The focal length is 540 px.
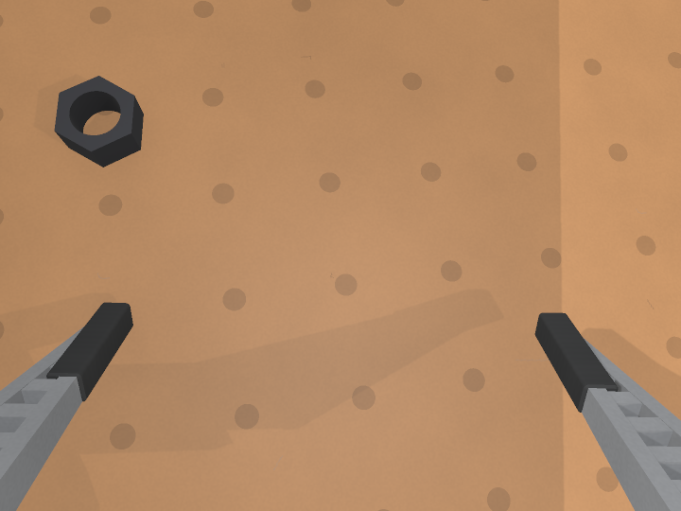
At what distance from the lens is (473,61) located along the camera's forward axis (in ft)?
0.559

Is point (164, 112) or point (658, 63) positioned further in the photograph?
point (658, 63)

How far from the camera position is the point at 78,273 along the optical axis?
141mm

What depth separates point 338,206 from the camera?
0.153 metres

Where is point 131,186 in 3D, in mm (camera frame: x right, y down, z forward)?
(-57, -19, 149)

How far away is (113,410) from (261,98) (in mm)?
94

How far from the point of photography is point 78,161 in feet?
0.488

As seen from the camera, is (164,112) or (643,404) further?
(164,112)

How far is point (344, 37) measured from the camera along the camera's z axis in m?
0.168

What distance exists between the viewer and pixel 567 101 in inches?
6.70

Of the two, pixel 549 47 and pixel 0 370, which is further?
pixel 549 47

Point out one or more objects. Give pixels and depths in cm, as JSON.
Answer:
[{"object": "nut", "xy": [95, 102], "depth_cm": 14.9}]

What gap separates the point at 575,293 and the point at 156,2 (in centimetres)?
15.1

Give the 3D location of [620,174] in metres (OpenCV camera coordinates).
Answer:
(0.086, -0.025, 0.165)

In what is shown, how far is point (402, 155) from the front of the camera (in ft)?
0.523

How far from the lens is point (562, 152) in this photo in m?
0.165

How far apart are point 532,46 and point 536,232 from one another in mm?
63

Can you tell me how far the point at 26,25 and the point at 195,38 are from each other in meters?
0.048
